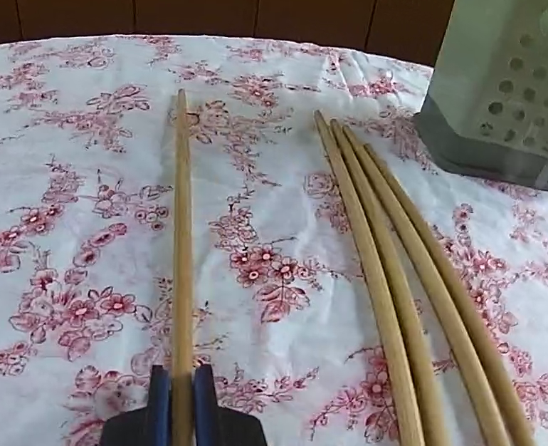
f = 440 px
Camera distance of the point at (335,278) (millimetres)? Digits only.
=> 165
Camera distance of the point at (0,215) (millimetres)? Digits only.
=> 156
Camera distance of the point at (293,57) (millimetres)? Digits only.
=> 308
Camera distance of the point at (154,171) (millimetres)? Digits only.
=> 191
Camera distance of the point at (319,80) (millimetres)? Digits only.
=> 286
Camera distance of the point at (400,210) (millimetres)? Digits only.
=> 195
